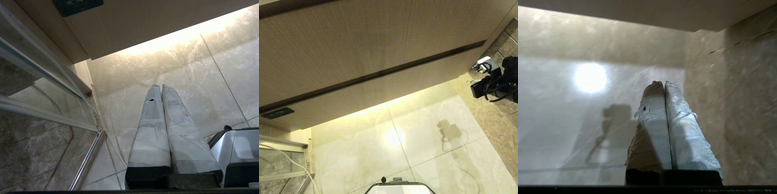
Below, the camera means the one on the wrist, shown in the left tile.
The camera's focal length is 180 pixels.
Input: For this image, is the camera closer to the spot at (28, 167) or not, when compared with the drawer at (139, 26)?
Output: Nope.
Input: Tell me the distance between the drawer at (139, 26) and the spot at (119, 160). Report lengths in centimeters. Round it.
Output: Roughly 45 cm.
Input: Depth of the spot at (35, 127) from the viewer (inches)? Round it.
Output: Roughly 26 in.
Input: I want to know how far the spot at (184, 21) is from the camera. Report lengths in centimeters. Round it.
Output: Roughly 53 cm.
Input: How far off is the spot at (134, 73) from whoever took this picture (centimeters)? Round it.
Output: Roughly 73 cm.
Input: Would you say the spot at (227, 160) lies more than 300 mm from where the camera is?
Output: Yep.
